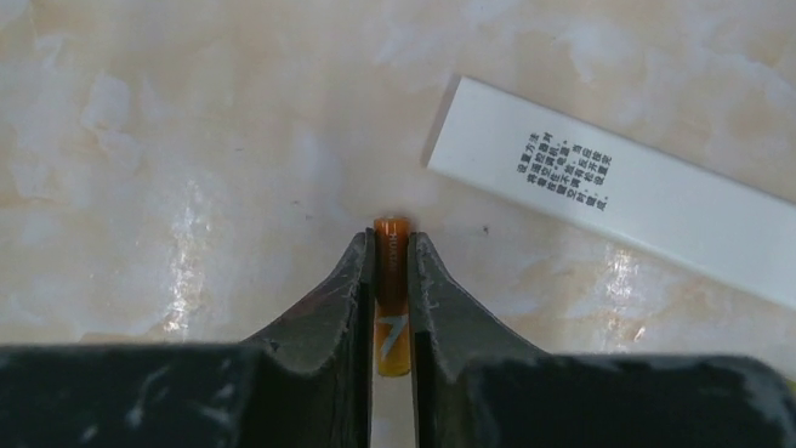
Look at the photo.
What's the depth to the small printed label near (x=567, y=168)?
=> 151 mm
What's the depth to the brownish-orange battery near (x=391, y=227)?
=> 150 mm
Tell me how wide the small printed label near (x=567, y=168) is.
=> 15 mm
